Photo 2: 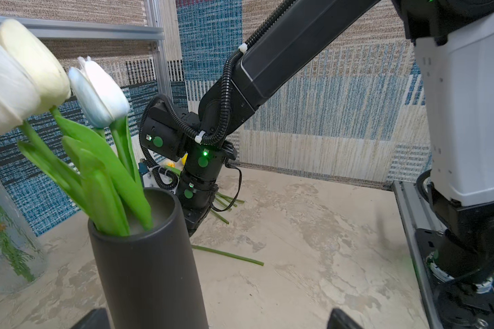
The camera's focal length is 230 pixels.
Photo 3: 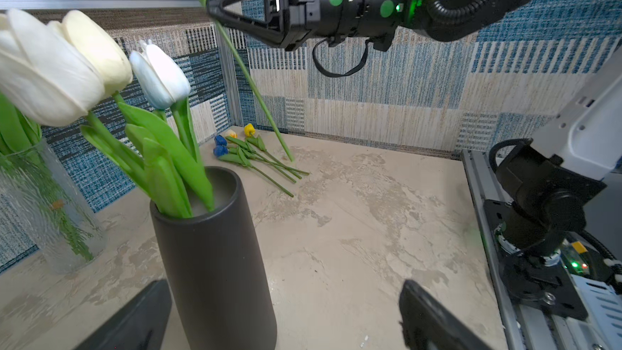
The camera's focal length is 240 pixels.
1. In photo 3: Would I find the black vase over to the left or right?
Left
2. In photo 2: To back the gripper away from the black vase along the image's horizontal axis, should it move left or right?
Right
